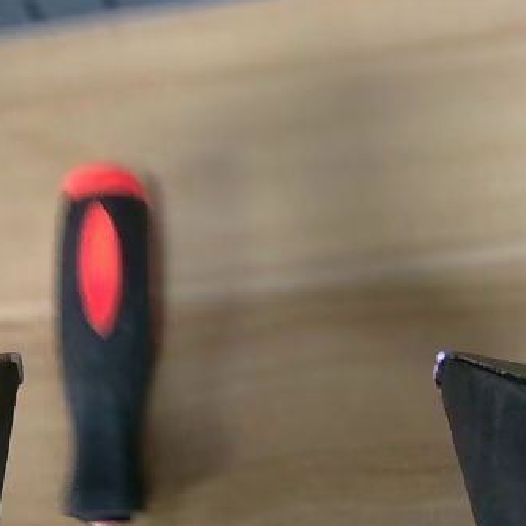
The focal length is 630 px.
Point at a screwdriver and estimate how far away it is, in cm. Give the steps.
Pixel: (105, 278)
Edge pixels: (67, 394), (147, 394)
Apparent size = 147 - 67 = 80 px
True size: about 2.0 cm
Depth = focal length * true size / apparent size = 630 * 2.0 / 80 = 15.8 cm
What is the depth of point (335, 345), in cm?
15.5
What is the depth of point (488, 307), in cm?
15.5
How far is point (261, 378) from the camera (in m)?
0.157
